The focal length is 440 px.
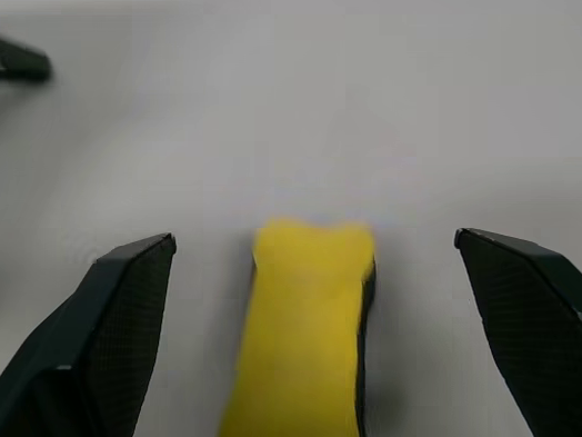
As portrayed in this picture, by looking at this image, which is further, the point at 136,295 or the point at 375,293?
the point at 375,293

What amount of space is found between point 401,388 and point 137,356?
7.9 cm

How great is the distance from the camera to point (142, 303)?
0.081 m

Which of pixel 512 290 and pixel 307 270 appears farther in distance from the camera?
pixel 307 270

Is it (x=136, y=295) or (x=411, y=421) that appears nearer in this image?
(x=136, y=295)

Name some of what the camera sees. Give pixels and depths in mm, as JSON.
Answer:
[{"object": "eraser", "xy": [302, 333], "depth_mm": 119}]

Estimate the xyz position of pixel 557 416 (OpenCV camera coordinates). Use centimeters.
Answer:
(4.3, 3.2, 7.3)

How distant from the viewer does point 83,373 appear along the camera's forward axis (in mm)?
59

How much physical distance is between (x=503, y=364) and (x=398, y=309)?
49mm

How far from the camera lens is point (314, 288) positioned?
4.95 inches

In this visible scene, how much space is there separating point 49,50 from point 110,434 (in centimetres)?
19.7

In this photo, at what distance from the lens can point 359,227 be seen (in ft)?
0.445

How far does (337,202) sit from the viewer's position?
0.160 m

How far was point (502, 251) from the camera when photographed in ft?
0.287

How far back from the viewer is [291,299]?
0.409ft

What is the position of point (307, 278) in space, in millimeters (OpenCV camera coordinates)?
(5, 17, 127)

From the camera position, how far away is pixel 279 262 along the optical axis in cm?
13.0
